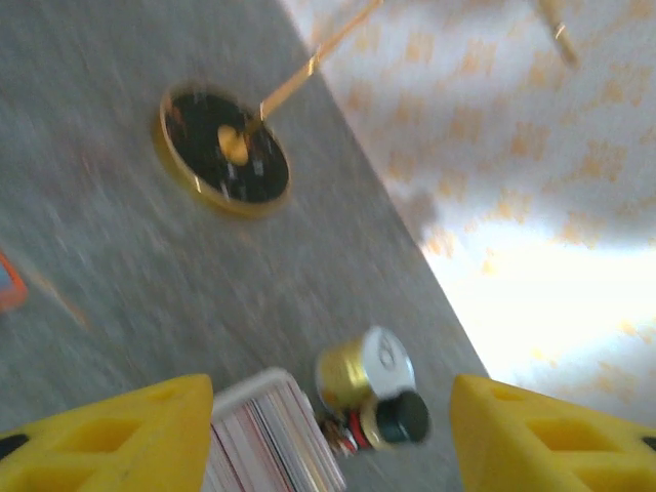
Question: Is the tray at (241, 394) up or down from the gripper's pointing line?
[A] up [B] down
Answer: [B]

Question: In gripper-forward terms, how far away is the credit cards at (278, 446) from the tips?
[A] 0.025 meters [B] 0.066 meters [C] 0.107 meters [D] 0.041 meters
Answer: [C]

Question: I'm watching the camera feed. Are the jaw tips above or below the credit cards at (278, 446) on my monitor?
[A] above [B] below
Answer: [A]

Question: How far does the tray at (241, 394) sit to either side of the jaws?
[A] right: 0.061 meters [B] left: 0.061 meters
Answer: [B]

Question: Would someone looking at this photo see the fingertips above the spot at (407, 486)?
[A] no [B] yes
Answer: [B]

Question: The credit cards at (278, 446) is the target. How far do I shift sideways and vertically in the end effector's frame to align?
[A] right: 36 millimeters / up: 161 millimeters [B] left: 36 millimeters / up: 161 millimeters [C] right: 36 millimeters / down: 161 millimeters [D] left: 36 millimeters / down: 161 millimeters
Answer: [D]

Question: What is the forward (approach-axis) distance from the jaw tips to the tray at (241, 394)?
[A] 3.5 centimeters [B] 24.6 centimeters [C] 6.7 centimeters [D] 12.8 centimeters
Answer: [D]

